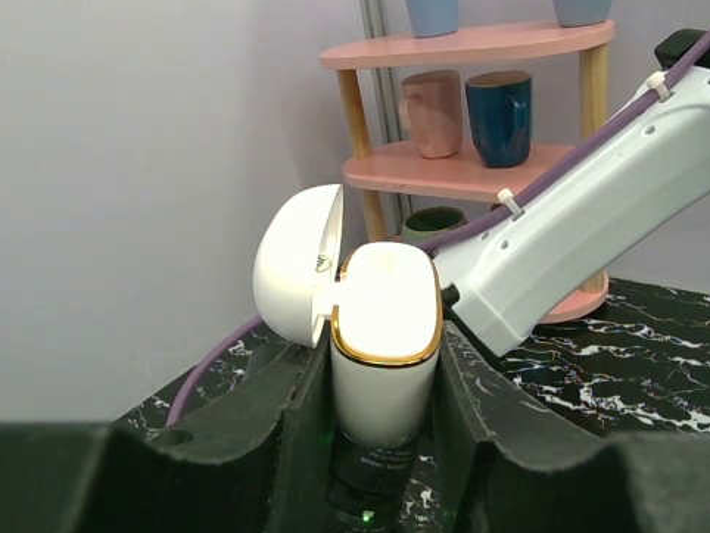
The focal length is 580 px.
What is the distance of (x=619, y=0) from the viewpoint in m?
0.713

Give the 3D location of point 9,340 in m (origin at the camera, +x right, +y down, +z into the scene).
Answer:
(-0.375, 0.081, 0.643)

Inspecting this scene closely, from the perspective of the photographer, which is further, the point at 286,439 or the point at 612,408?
the point at 612,408

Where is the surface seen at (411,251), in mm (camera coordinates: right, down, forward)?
(14, -4, 136)

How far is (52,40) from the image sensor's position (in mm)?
616

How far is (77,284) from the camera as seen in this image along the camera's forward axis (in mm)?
688

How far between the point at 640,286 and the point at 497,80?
0.357 m

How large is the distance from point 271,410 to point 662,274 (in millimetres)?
877

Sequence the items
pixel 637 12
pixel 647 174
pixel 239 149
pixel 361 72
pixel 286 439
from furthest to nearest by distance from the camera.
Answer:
pixel 361 72 > pixel 239 149 > pixel 637 12 > pixel 647 174 > pixel 286 439

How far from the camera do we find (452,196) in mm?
725

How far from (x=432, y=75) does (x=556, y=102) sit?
0.629ft

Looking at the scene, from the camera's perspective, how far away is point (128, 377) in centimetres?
76.0

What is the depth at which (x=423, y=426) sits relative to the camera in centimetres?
12.5

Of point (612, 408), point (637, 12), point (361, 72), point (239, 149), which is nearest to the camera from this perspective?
point (612, 408)

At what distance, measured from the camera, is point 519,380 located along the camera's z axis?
670 mm

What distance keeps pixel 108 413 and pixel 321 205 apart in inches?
28.11

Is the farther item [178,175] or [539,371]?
[178,175]

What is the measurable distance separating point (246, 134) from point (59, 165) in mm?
261

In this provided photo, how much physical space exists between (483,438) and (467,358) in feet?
0.133

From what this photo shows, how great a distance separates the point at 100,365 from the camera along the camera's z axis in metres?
0.727

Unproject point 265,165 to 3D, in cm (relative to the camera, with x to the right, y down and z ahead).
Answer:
(-13.2, -15.1, 86.5)

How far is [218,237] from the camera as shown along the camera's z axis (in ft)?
2.711

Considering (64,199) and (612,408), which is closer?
(612,408)
